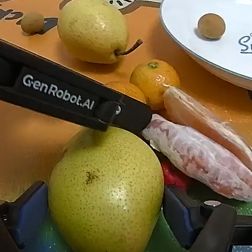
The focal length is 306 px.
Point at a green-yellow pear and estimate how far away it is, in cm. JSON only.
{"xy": [106, 197], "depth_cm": 11.6}
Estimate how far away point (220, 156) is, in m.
0.157
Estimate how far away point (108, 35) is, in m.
0.256
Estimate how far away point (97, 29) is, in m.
0.255
